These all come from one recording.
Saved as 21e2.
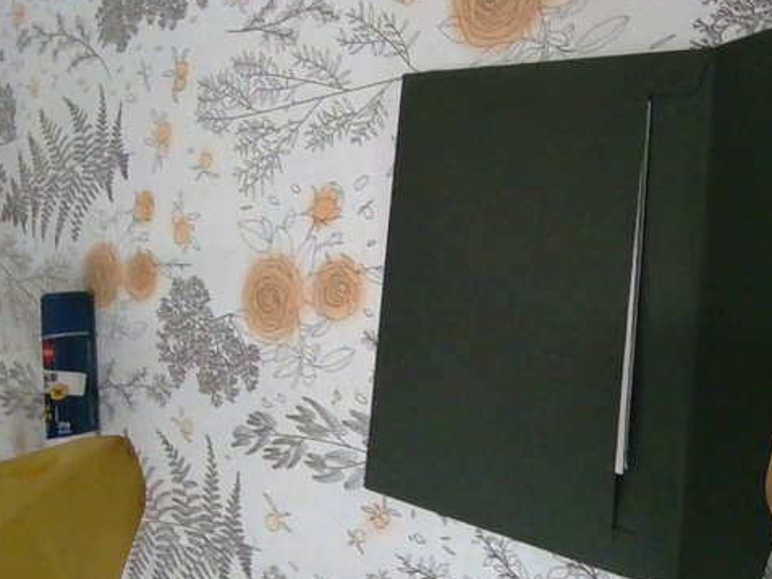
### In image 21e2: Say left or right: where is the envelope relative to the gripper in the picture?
right

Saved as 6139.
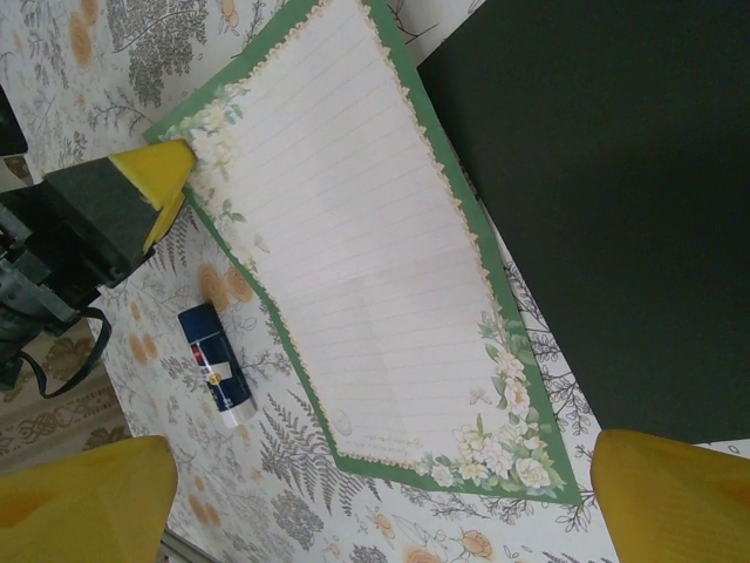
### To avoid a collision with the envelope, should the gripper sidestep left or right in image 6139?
left

